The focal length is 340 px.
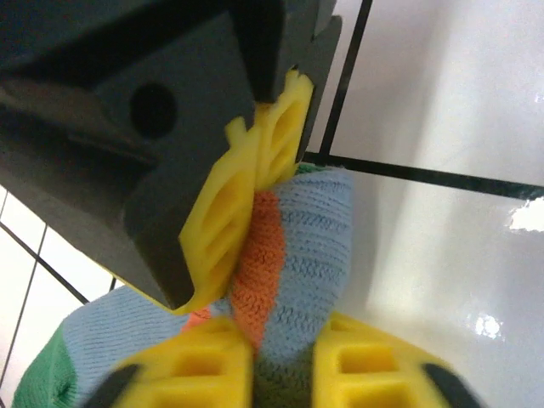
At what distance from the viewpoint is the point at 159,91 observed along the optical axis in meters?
0.037

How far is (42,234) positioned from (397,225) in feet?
0.799

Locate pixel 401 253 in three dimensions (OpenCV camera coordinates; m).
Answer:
(0.036, 0.013, 0.093)

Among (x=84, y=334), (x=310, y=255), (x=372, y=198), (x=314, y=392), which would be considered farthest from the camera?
(x=84, y=334)

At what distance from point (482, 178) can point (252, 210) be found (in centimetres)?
5.9

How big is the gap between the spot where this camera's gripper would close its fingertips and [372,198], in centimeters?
4.7

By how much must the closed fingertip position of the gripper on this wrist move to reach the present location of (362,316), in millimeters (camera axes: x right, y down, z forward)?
(25, -2, 3)

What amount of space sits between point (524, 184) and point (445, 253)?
0.024 m

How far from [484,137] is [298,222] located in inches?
2.10

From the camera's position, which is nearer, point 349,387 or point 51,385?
point 349,387

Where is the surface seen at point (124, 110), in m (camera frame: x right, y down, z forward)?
(-0.015, -0.010, 0.035)

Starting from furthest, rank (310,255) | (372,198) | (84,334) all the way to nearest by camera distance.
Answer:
(84,334) → (372,198) → (310,255)

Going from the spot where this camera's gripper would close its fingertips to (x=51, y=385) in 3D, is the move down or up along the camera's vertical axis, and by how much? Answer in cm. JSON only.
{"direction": "down", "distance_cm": 5.0}

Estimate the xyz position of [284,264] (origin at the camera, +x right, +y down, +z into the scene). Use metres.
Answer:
(0.003, 0.014, 0.077)

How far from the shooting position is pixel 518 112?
0.270 feet

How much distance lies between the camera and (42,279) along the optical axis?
0.732 feet

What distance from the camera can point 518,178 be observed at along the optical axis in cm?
8.0

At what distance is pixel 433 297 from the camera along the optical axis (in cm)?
8.6

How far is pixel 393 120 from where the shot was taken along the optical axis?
0.330 ft

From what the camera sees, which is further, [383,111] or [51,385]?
[51,385]

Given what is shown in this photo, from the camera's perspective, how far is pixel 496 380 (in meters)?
0.076

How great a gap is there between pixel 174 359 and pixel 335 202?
0.050 metres

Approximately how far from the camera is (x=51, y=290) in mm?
213

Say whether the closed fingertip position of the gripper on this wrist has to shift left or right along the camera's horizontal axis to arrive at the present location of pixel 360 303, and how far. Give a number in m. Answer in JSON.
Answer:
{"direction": "right", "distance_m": 0.025}

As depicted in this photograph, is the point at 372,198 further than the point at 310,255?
Yes

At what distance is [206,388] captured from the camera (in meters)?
0.058

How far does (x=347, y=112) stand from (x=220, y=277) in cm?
6.8
